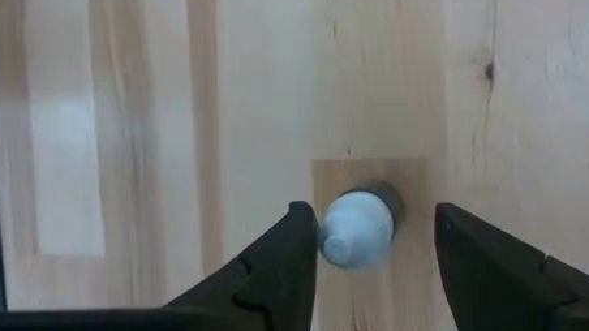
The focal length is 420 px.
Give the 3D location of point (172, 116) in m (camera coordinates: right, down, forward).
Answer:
(-0.043, -0.018, 0.154)

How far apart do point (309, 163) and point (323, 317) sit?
0.168ft

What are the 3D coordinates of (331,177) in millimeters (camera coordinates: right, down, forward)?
(12, 4, 135)

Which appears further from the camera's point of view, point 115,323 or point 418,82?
point 418,82

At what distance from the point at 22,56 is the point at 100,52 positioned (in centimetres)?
3.8

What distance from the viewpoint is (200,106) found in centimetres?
15.0

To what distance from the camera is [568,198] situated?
0.366 ft

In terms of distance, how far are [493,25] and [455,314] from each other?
0.08m

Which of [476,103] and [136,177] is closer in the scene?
[476,103]

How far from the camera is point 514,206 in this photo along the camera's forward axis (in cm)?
11.7

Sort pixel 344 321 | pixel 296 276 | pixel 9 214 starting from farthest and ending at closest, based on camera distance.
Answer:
1. pixel 9 214
2. pixel 344 321
3. pixel 296 276

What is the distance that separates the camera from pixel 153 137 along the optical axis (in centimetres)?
15.8

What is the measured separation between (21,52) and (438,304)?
182 millimetres

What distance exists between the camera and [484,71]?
11.6cm

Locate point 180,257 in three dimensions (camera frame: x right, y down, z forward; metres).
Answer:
(-0.041, 0.033, 0.159)

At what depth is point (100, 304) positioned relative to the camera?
0.17m

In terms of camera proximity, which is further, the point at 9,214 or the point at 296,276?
the point at 9,214

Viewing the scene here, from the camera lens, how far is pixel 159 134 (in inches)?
6.17

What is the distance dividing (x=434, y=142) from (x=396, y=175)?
0.01m

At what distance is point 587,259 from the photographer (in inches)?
4.39

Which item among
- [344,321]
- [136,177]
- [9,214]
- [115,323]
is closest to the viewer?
[115,323]

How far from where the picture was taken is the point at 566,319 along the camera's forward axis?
53 millimetres

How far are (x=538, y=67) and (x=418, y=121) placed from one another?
1.44 inches
